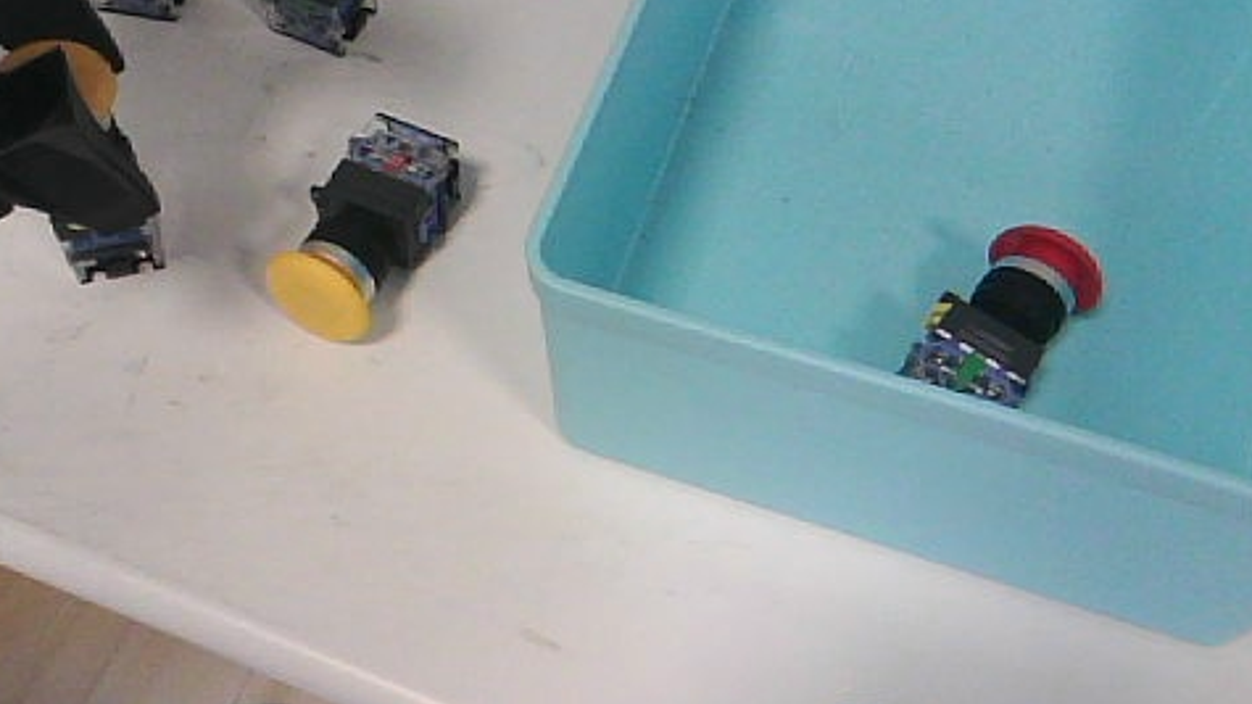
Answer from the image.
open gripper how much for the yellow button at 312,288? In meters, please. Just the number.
0.036
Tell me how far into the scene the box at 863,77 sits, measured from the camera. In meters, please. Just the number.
0.499
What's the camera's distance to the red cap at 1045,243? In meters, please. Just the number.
0.422
